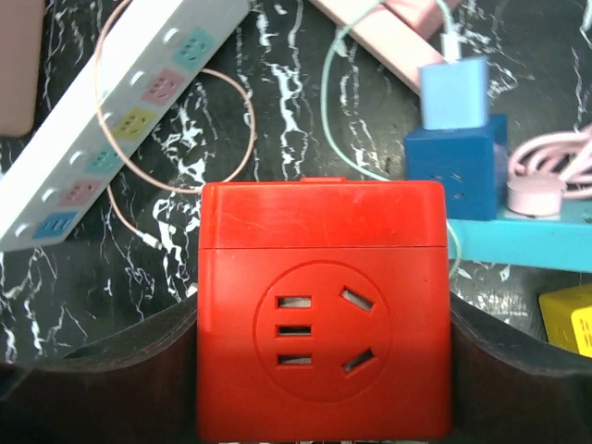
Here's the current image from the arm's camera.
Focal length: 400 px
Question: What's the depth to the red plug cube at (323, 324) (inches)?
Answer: 3.4 inches.

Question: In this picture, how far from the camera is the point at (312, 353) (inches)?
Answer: 3.4 inches.

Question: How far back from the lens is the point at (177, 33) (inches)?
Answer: 12.3 inches from the camera.

